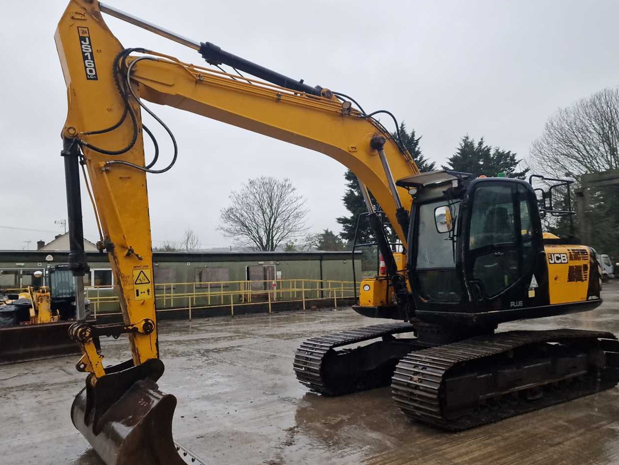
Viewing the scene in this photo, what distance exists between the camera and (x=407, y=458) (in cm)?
423

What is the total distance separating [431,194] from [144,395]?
3665 millimetres

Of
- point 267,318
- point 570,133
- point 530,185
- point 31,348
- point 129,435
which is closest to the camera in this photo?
point 129,435

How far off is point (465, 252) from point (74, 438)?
14.4ft

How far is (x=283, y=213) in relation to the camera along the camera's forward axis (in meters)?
40.8

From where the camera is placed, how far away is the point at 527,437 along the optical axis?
4.68 m

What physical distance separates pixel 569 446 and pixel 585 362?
7.11 ft

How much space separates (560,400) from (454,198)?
2.62m

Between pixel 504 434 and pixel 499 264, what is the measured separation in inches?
68.3

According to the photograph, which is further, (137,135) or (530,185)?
(530,185)

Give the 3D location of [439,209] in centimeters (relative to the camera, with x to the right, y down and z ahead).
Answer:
(144, -26, 570)

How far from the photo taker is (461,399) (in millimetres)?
4904

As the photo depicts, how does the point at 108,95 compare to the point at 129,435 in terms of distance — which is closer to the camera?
the point at 129,435

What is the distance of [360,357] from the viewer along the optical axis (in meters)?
6.61

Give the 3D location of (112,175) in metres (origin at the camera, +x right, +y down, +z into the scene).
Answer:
(-1.66, -0.48, 4.32)

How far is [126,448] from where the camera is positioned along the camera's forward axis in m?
3.53

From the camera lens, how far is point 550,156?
116 feet

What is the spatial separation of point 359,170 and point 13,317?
9494 millimetres

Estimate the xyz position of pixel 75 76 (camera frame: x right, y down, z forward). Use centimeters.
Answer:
(-197, -131, 435)

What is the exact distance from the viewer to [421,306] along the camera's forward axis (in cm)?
587

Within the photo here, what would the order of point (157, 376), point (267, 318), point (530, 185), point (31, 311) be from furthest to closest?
point (267, 318) > point (31, 311) > point (530, 185) > point (157, 376)

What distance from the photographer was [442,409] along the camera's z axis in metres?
4.78

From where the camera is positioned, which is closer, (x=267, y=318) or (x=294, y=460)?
(x=294, y=460)
